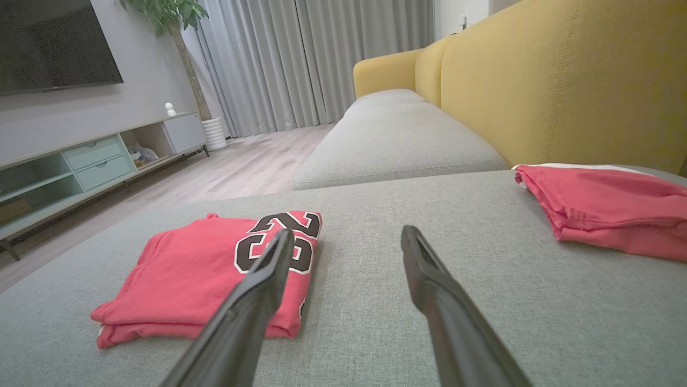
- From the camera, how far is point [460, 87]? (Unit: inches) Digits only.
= 41.4
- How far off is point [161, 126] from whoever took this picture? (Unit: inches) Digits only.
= 93.6
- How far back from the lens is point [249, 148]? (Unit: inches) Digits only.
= 117.0
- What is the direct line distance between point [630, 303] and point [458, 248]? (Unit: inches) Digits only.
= 5.1
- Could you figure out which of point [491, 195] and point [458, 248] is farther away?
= point [491, 195]
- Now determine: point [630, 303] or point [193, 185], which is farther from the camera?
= point [193, 185]
